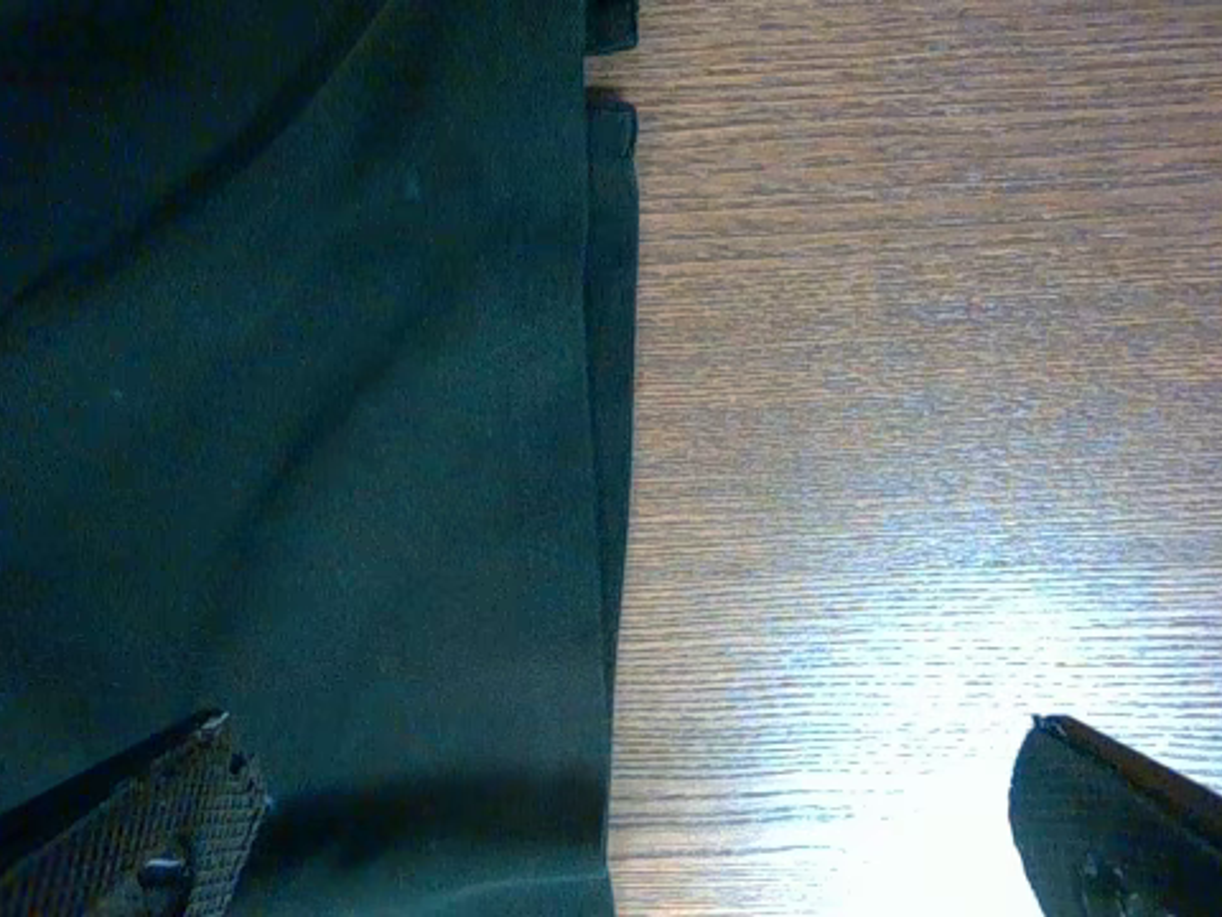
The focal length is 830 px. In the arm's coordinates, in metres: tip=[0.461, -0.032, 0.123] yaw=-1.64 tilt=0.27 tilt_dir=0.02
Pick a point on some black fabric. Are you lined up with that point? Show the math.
Black fabric: at (227, 291)
Going straight down, the gripper lands at: (645, 510)
Error right in the picture ~ -0.110 m
Error up in the picture ~ 0.058 m
Picture right, in the arm's axes = (cos(yaw), sin(yaw)) = (cos(-1.64), sin(-1.64)) = (-0.069, -0.998)
Picture up, in the arm's axes = (-sin(yaw), cos(yaw)) = (0.998, -0.069)
Move = error right * picture right + error up * picture up = -0.110 * (-0.069, -0.998) + 0.058 * (0.998, -0.069) = (0.065, 0.106) m
Goal = tip + move = (0.461, -0.032) + (0.065, 0.106) = (0.526, 0.074) m
Length of the move = sqrt(0.065**2 + 0.106**2) = 0.124 m
Lined up (within 0.02 m)? 0.124 >= 0.02, so no
